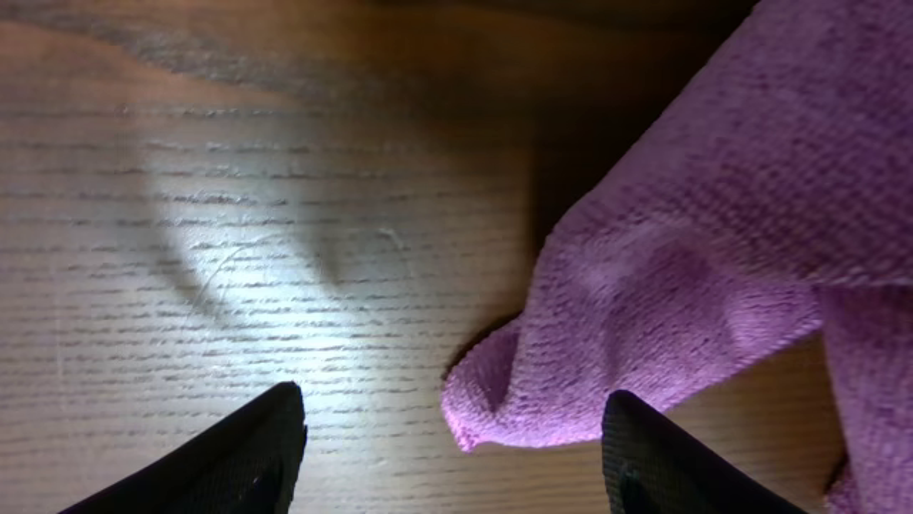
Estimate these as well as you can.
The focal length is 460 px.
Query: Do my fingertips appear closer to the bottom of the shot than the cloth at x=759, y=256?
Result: Yes
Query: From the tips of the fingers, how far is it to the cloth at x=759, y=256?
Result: About 6.3 cm
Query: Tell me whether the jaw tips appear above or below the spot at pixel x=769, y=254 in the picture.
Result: Below
